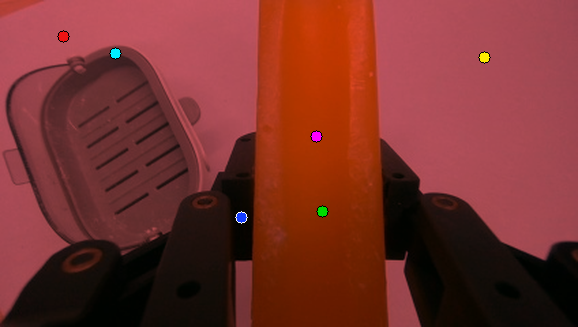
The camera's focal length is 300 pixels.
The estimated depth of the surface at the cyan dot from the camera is 186 millimeters.
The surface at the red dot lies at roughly 239 millimeters from the camera.
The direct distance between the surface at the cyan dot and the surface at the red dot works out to 96 millimeters.
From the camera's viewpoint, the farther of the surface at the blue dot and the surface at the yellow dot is the surface at the yellow dot.
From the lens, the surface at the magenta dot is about 74 millimeters away.
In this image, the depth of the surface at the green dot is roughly 71 millimeters.
